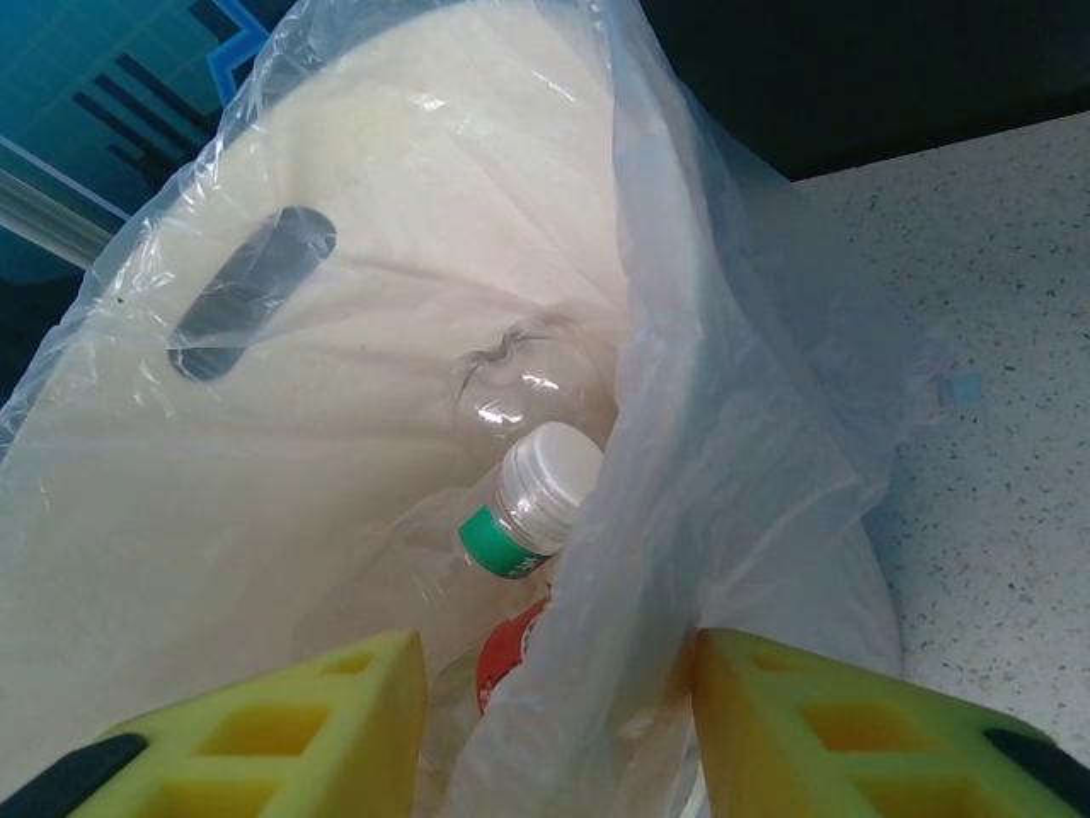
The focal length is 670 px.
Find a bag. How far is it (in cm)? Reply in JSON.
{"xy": [426, 178], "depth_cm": 25.0}
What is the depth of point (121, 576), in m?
0.25
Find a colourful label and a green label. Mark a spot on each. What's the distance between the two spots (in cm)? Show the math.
Colourful label: pixel (504, 648), depth: about 24.1 cm
Green label: pixel (486, 541), depth: about 23.9 cm
Gap across the image: about 4.0 cm
Depth gap = 24.1 - 23.9 = 0.2 cm
Total distance = sqrt(gap across the image^2 + depth gap^2) = sqrt(4.0^2 + 0.2^2) = 4.0 cm
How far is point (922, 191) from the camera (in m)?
0.41
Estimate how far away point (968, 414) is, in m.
0.34
